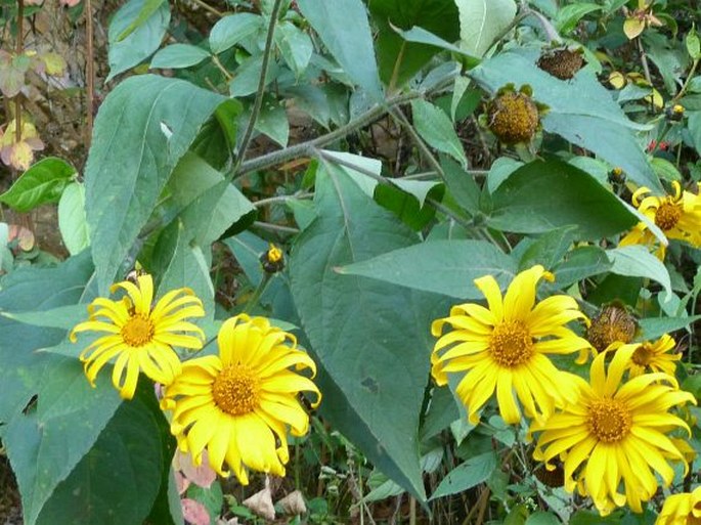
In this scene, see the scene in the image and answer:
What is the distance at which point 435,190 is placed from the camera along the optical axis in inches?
26.8

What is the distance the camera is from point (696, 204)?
793 mm

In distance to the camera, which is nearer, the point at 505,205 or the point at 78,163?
the point at 505,205

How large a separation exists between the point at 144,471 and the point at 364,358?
0.17m

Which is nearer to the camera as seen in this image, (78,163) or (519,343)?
(519,343)

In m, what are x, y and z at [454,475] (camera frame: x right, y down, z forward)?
(0.12, 0.25, 1.09)

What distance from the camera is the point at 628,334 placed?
22.5 inches

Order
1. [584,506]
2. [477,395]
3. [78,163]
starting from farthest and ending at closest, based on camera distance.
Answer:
[78,163] → [584,506] → [477,395]

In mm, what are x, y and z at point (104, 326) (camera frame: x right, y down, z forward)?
(-144, 38, 537)

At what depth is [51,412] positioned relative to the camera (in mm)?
503

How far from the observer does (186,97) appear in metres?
0.62

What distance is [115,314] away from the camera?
0.55 metres

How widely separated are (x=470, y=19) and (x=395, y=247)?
160 millimetres

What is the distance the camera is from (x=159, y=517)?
68 cm

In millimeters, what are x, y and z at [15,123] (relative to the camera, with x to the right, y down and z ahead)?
(-633, -263, 1733)

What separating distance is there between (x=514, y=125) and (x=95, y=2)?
1.68 metres

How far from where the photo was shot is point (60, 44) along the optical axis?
2.12 m

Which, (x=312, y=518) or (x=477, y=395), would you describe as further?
(x=312, y=518)

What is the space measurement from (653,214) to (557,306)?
30 cm

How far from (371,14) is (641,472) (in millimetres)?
346

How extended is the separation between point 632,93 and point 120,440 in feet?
3.07

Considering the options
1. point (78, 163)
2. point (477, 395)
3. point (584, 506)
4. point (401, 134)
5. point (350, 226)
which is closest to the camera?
point (477, 395)

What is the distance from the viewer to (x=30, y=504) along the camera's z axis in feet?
1.69
